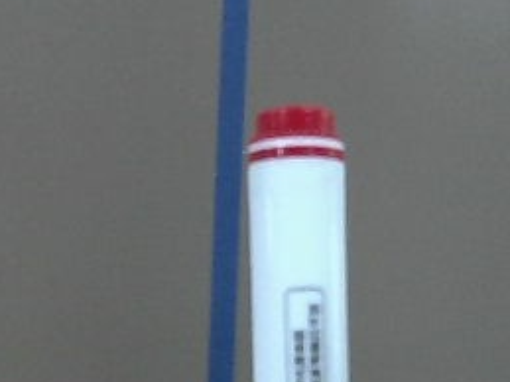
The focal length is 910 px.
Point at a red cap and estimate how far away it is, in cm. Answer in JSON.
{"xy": [284, 127], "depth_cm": 13.9}
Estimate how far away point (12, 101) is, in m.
0.346
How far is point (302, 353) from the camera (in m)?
0.137
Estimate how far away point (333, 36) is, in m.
0.352
